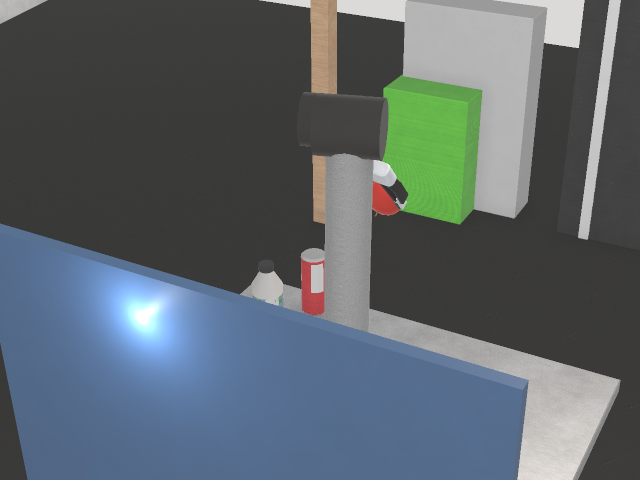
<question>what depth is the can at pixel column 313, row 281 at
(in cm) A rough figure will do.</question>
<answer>The depth is 203 cm.</answer>
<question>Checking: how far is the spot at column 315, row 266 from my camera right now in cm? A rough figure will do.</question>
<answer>The camera is 202 cm from the spot at column 315, row 266.</answer>
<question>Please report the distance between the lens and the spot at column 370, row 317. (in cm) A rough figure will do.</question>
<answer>Roughly 205 cm from the viewpoint.</answer>
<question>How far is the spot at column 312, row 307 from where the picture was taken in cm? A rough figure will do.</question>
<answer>I'd say 206 cm.</answer>
